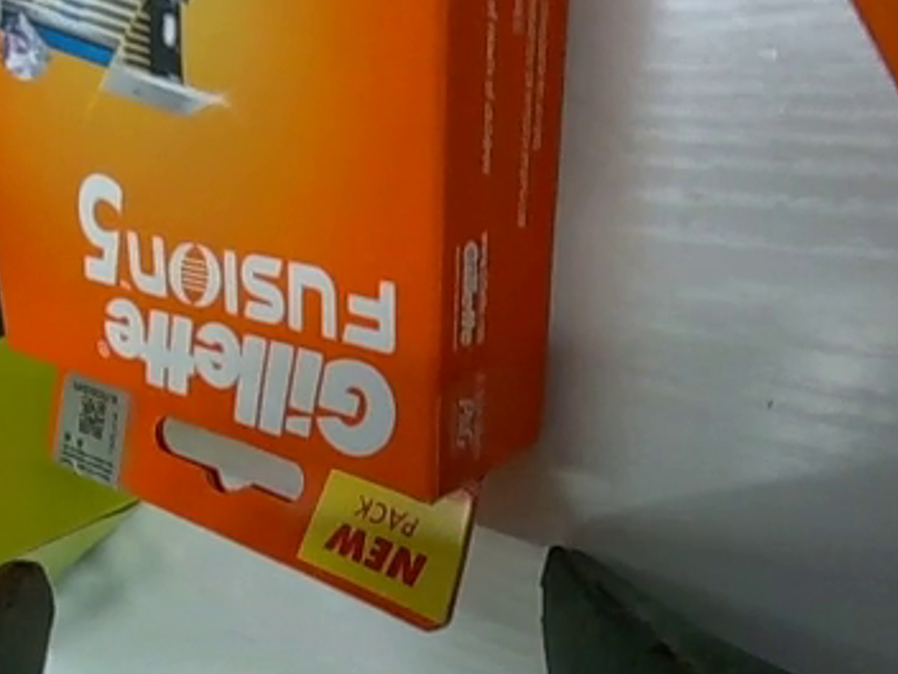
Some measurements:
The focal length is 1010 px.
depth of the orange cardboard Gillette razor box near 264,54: 5 in.
